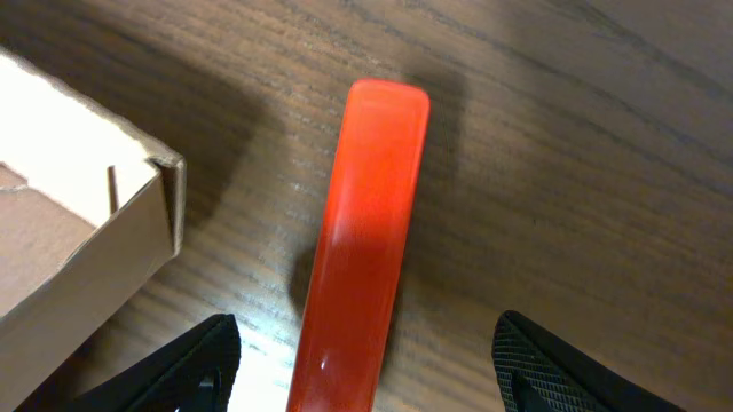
Checking the spot at pixel 354,226 against the spot at pixel 474,129, the farther from the camera turns out to be the spot at pixel 474,129.
Measured from the camera, the spot at pixel 254,343 is 4.8in away.
The distance separating the spot at pixel 354,226 and the spot at pixel 474,129 is roughly 2.4in.
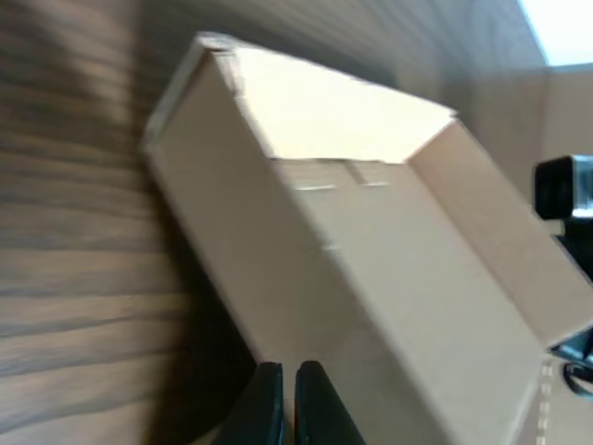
Checking the spot at pixel 90,313 against the spot at pixel 506,16, the farther from the camera turns out to be the spot at pixel 506,16.
Measured from the camera, the spot at pixel 216,21 is 6.7in away.
The distance separating the spot at pixel 415,32 and the spot at pixel 541,254 is roughly 6.8in.
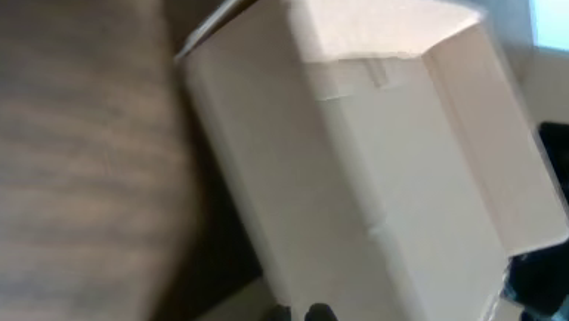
Checking the spot at pixel 96,136 against the spot at pixel 212,9, the farther from the camera turns out to be the spot at pixel 212,9.
Measured from the camera, the spot at pixel 2,59 is 4.2in away.
The distance separating the spot at pixel 151,278 and the spot at pixel 212,9 is roughly 3.8in.
